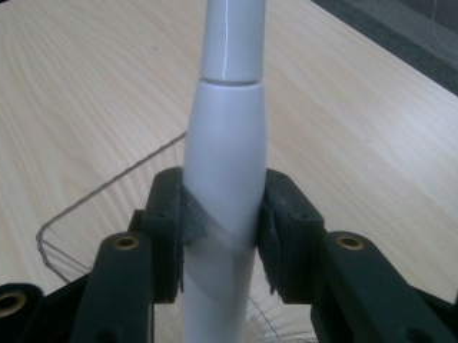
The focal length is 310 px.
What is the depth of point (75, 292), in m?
0.07
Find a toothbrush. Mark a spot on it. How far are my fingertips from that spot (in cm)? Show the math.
Where the fingertips would meet: pixel (214, 189), depth ≈ 11.2 cm
Toothbrush: pixel (225, 153), depth ≈ 8.1 cm
Ahead = object depth − fingertip depth = 8.1 − 11.2 = -3.1 cm
Right of the fingertips ≈ 0.0 cm
Down from the fingertips ≈ -1.1 cm
Straight-line distance = √(ahead² + right² + down²) = √((-3.1)² + 0.0² + (-1.1)²) = 3.3 cm
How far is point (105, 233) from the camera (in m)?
0.24
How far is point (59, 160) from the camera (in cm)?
27.5
